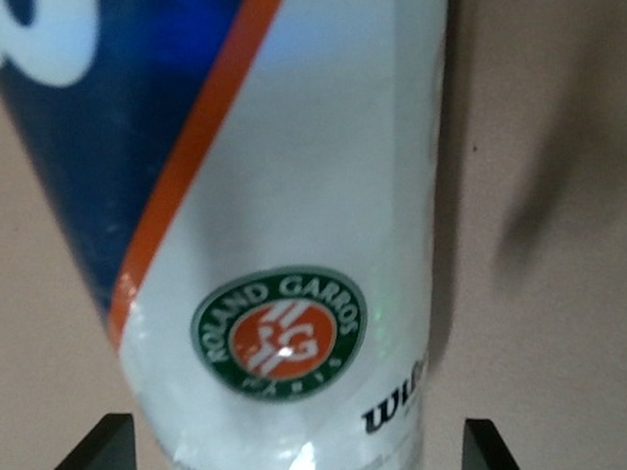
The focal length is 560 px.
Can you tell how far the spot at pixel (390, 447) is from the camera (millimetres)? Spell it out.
One hundred twenty-two millimetres
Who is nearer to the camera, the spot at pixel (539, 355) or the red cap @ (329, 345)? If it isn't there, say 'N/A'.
N/A
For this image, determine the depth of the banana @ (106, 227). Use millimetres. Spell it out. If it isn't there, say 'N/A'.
N/A
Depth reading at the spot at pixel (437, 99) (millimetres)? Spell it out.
Ninety-three millimetres
